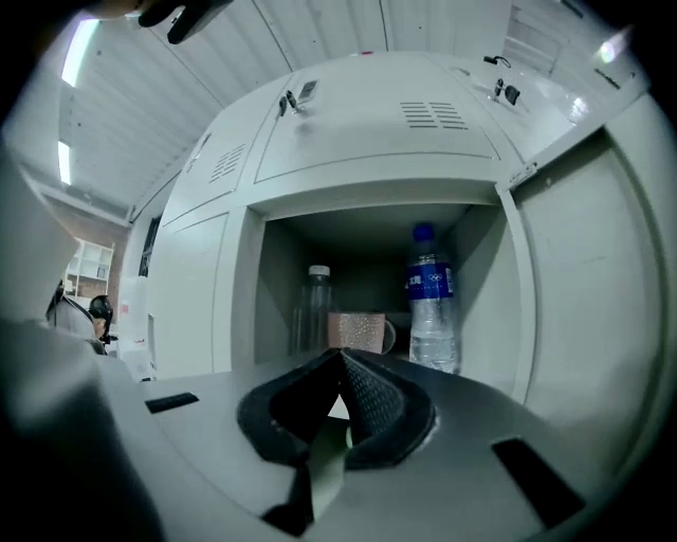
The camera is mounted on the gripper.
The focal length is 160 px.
What distance is the pink glittery cup from the camera at (meters)? Answer: 0.199 m.
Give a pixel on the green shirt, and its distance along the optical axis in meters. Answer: I don't see a green shirt.
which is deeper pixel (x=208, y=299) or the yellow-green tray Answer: I don't see the yellow-green tray anywhere in the frame.
Taking 0.33 m as the threshold, is pixel (x=463, y=345) beyond it from the camera? Return a boolean. Answer: False
